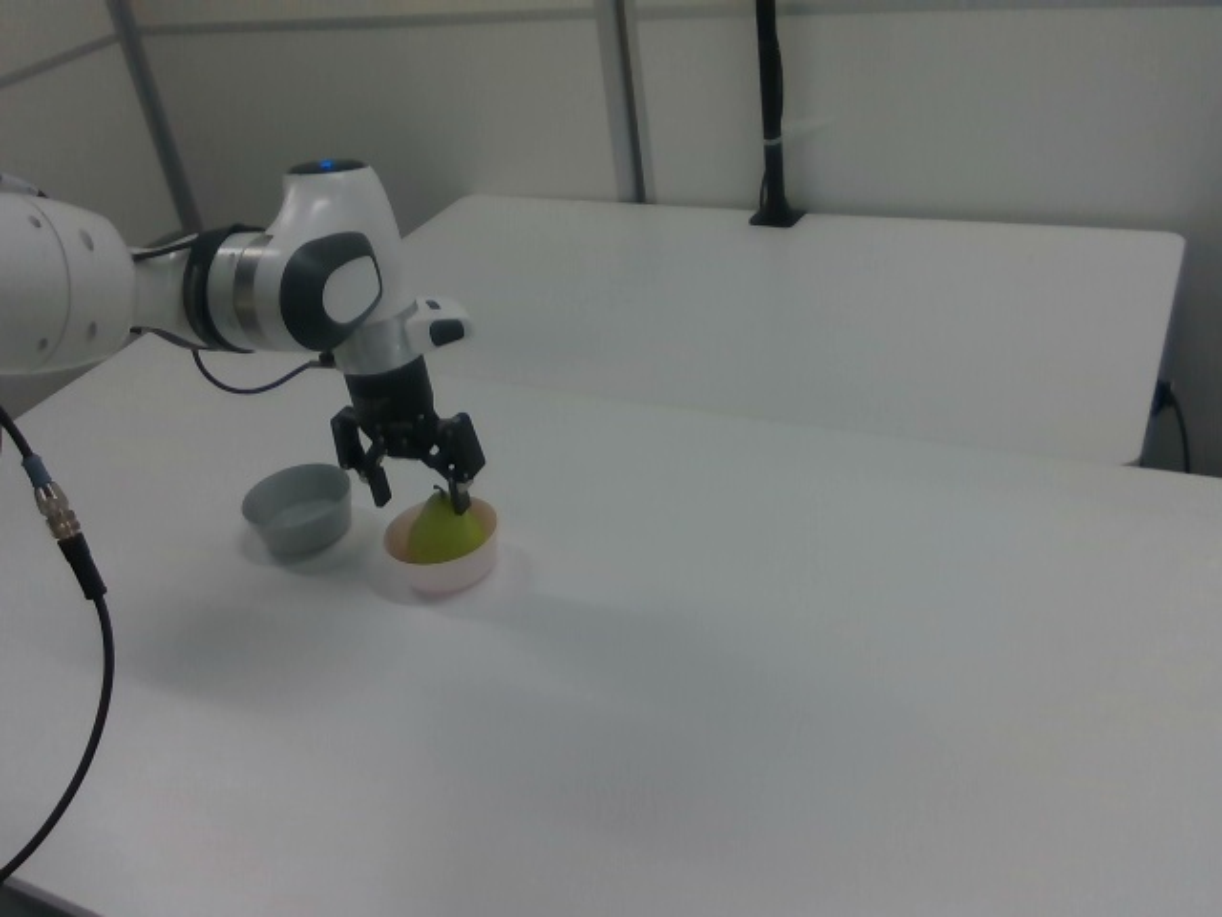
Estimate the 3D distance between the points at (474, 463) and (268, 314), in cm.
26.6
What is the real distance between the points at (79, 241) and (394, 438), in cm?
43.3
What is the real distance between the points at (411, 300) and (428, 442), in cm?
13.8
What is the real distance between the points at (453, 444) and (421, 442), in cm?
3.6
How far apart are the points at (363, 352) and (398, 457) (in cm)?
13.5
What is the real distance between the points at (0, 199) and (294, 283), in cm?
24.5
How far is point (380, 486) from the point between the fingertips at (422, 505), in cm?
4.8
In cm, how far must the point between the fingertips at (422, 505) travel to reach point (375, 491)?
4.9
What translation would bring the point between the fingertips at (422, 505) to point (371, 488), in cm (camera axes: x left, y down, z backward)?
5.1, -1.7, 0.2
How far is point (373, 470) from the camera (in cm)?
115.1
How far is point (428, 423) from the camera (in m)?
1.084
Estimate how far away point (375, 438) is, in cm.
110.4
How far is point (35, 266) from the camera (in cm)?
67.5
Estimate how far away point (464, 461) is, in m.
1.087
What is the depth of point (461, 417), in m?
1.087
